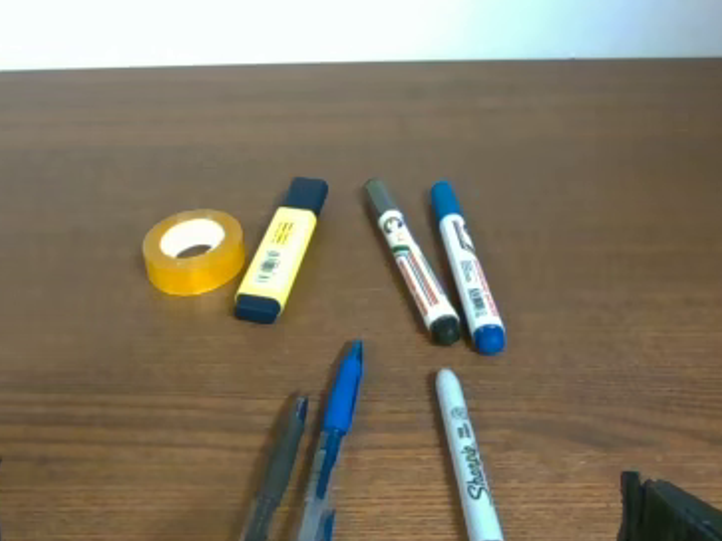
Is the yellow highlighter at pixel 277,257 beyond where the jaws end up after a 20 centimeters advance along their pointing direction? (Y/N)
Y
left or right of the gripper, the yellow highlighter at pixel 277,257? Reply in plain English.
I'm going with left.
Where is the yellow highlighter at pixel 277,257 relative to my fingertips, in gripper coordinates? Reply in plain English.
The gripper should go 2.2 centimeters left, 6.7 centimeters down and 25.4 centimeters forward.
